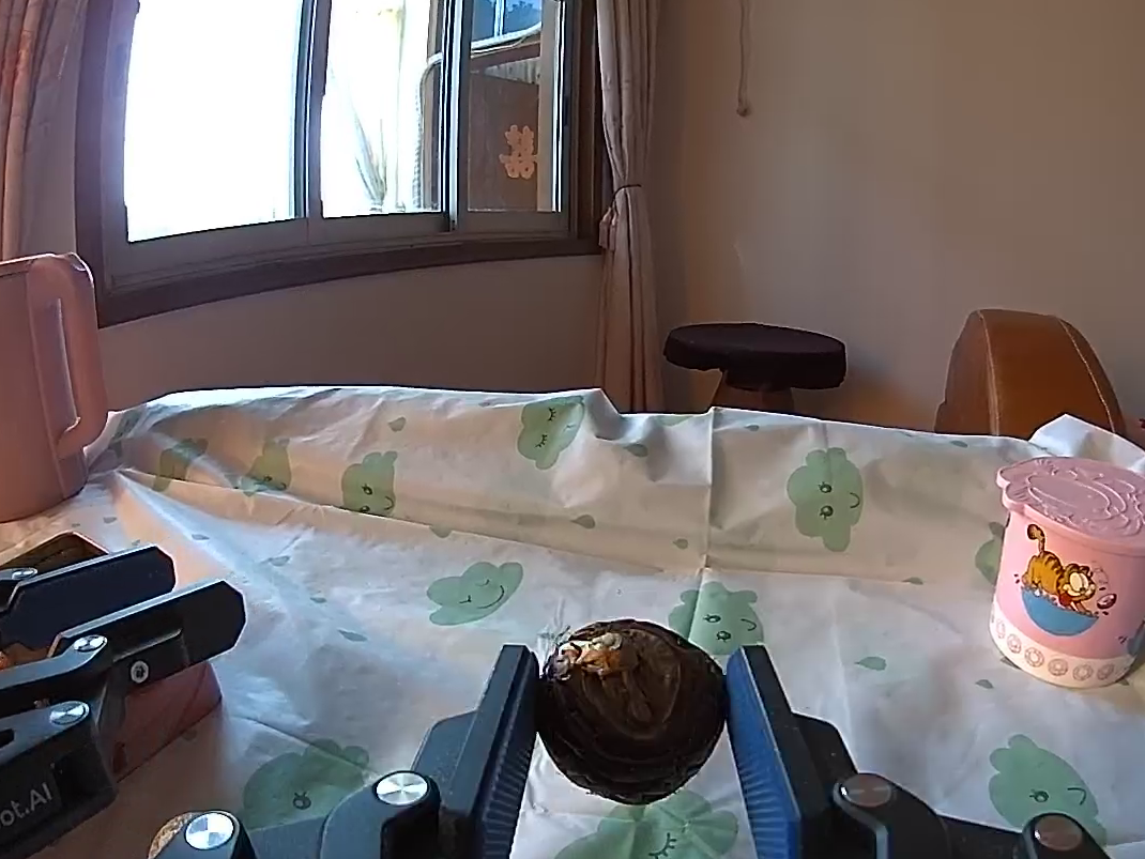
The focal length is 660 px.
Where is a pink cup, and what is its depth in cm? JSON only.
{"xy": [1092, 546], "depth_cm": 21.7}
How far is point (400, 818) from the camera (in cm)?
7.0
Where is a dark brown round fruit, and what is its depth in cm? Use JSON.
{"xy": [628, 704], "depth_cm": 10.9}
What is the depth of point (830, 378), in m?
1.968
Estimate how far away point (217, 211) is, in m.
1.166
